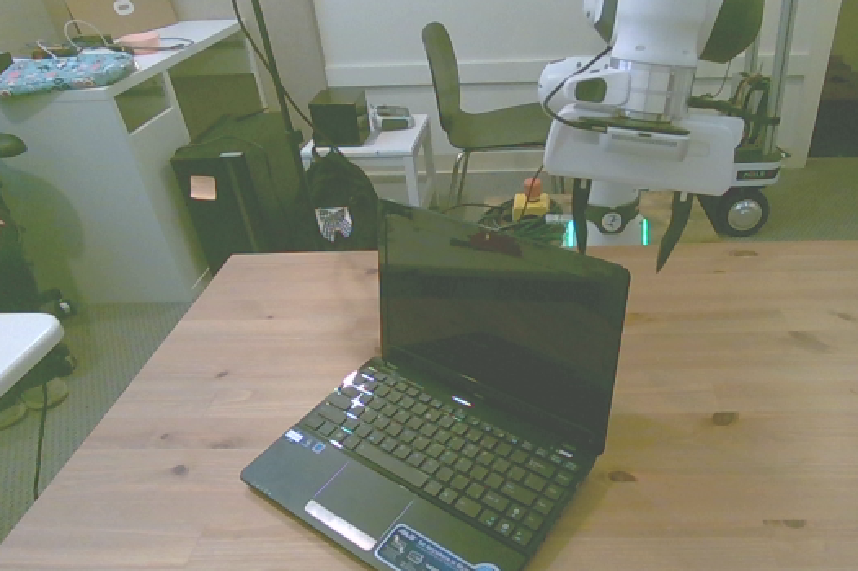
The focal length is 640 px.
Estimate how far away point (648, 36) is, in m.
0.60
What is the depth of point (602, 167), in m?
0.68
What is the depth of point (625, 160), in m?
0.67
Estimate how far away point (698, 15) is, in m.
0.59
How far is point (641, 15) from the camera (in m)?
0.60
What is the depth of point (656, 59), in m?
0.60
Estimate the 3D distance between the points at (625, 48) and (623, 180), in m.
0.13
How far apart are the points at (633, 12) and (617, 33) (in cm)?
5.5
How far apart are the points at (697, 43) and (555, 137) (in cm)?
16.4
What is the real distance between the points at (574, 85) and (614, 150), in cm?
7.9
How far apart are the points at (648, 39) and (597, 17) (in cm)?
9.6
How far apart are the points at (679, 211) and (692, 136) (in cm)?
8.2
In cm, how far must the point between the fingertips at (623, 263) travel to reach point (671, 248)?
5.7
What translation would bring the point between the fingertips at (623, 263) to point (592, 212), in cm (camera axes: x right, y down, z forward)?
-4.0, -5.5, -3.0
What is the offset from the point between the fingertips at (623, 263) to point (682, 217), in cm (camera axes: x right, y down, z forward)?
5.7, -4.8, -4.2
